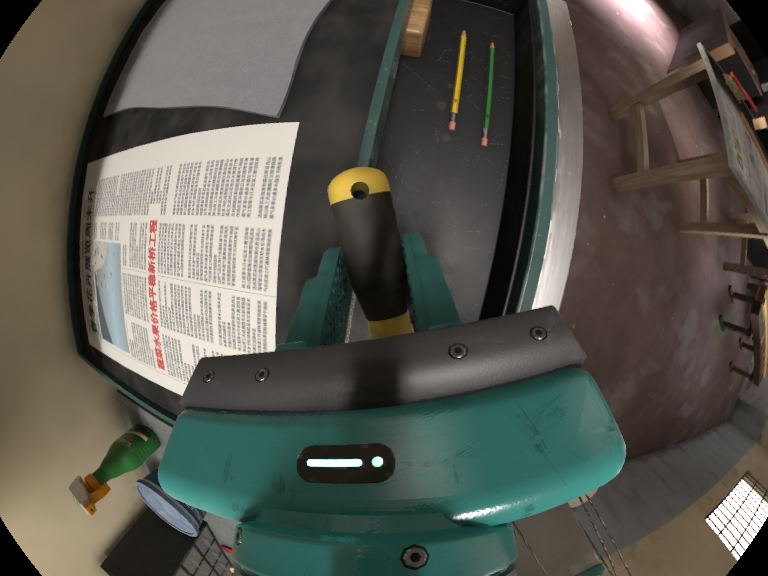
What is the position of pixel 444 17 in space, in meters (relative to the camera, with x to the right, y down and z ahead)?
(0.084, -0.376, 0.232)

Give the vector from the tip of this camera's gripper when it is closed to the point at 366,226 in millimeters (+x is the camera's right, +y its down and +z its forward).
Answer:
(-3, -11, -25)

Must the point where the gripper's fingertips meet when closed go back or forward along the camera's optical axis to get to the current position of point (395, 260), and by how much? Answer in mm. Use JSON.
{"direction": "back", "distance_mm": 18}

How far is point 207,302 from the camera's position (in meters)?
0.201

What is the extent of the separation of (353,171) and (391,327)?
0.083 metres

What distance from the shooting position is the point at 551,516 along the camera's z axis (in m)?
0.475

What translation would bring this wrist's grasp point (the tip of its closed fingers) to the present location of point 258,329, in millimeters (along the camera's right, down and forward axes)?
(-97, 52, 51)

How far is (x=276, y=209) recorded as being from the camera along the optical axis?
185mm

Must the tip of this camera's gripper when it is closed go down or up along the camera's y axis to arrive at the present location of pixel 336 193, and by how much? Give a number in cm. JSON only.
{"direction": "up", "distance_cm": 2.7}

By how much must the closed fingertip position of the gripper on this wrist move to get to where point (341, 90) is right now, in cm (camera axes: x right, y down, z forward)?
(-2.8, -13.3, 1.6)

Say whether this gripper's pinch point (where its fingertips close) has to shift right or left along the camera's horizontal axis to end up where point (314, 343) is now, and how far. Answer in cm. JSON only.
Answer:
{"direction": "left", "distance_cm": 1.9}

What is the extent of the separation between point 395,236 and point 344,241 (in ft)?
0.083

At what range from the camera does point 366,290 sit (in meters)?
0.135

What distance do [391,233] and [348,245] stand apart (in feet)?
0.072

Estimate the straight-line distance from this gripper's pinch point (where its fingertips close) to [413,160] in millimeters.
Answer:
178

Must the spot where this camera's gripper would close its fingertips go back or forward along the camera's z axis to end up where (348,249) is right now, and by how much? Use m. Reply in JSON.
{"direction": "back", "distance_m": 0.020}

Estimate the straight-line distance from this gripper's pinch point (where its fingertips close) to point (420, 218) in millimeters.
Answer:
153

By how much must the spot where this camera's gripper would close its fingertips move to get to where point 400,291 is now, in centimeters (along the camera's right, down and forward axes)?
(1.4, 2.0, -1.3)

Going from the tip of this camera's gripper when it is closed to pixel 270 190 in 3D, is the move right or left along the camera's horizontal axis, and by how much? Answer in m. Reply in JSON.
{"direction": "left", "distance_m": 0.081}

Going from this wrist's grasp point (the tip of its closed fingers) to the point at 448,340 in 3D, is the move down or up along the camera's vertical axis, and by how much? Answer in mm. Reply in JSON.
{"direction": "down", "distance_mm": 31}
